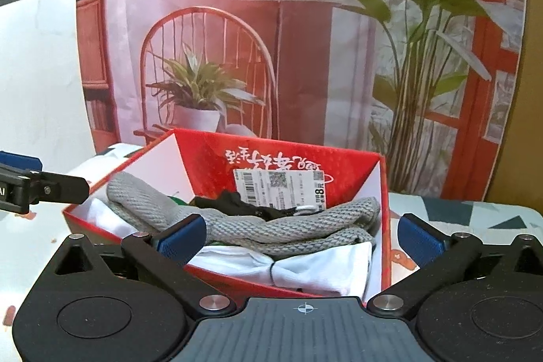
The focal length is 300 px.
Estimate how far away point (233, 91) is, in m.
0.660
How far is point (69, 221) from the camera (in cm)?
21.5
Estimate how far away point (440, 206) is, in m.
0.482
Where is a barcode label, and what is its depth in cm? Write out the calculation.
Position in the image: (275, 188)
Edge pixels: (236, 188), (325, 190)
Size in pixels = sqrt((325 - 236)^2 + (190 - 188)^2) = 89 px
Real size: about 12.9 cm
Distance from the camera = focal length * real size / size in pixels = 300 * 12.9 / 89 = 43.5 cm
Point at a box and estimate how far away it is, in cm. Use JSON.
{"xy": [185, 163], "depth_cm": 42.9}
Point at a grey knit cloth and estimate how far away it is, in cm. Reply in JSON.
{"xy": [148, 210], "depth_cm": 26.3}
